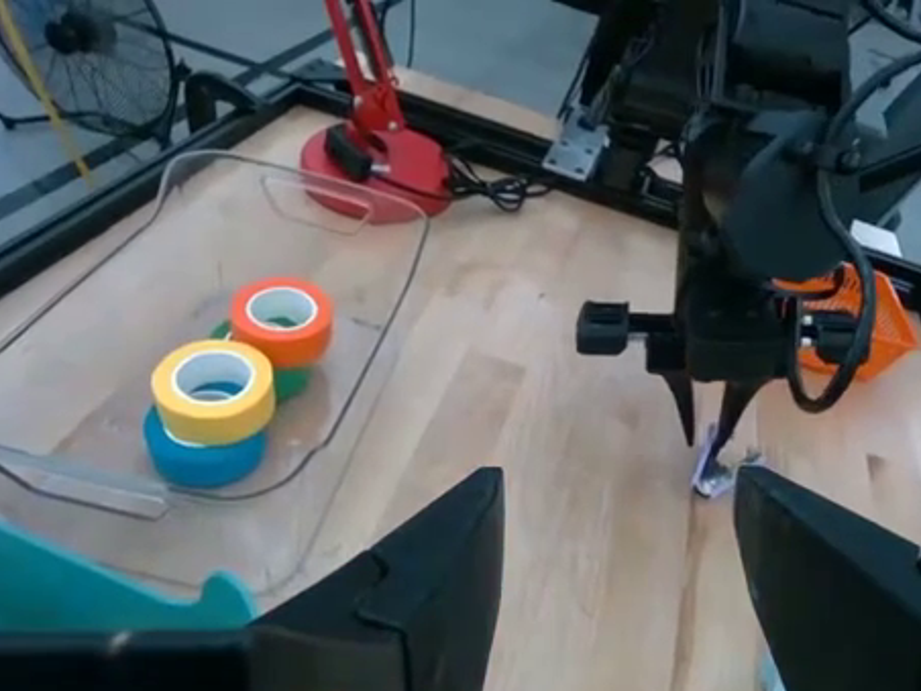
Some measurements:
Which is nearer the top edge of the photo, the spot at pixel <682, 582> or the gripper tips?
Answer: The gripper tips
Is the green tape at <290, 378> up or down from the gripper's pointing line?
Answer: Down
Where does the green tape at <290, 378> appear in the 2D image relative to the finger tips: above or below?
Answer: Above
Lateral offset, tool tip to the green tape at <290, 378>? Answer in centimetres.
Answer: Left: 18.4 cm
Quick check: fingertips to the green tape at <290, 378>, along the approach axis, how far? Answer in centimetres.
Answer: About 30.4 cm
